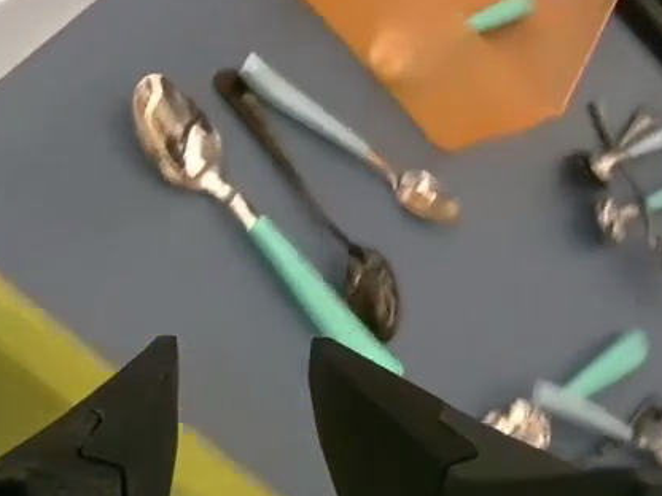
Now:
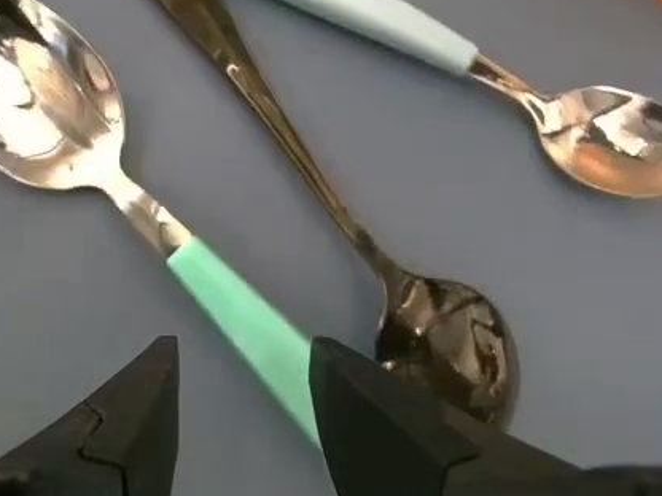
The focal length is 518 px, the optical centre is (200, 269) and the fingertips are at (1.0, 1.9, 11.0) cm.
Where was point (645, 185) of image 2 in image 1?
[438, 214]
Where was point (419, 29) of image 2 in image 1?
[345, 136]
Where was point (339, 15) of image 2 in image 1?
[313, 125]
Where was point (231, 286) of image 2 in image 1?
[282, 240]
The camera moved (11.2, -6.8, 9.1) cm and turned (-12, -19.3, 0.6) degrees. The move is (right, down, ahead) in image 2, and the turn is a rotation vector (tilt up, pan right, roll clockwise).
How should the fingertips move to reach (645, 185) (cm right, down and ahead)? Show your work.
Match in image 1: (438, 214)
Lens distortion: small
Without the rotation = (438, 214) rotated by (12, 19.3, -0.6) degrees = (722, 63)
Shift in y = 63 - 185 = -122 px
Pixels from centre = 63 - 269 = -206 px
Depth = (focal length * move down - pixels from centre * move ahead) / shift = (518 * (-6.8) - (-206) * 9.1) / (-122) = (-3522.4 - (-1874.6)) / (-122) = -1647.8 / (-122) = 13.5 cm
Right of the camera ≈ 11.8 cm
Down from the camera ≈ -2.2 cm
From the fingertips = (right, down, depth) - fingertips = (11.8, -2.2, 13.5) - (1.0, 1.9, 11.0) = (10.8, -4.1, 2.5) cm
Between the fingers? no
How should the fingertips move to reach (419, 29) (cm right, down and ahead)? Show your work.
Match in image 1: (345, 136)
Lens distortion: small
Without the rotation = (345, 136) rotated by (12, 19.3, -0.6) degrees = (586, -31)
Shift in x = 586 - 419 = 167 px
Pixels from centre = 586 - 200 = 386 px
Depth = (focal length * move right - pixels from centre * move ahead) / shift = (518 * 11.2 - 386 * 9.1) / 167 = (5801.6 - 3512.6) / 167 = 2289 / 167 = 13.7 cm
Right of the camera = (x - centre x) * depth / focal length = (419 - 200) * 13.7 / 518 = 5.8 cm
Down from the camera = (y - centre y) * depth / focal length = (29 - 269) * 13.7 / 518 = -6.3 cm
From the fingertips = (right, down, depth) - fingertips = (5.8, -6.3, 13.7) - (1.0, 1.9, 11.0) = (4.8, -8.2, 2.7) cm
Between the fingers? no
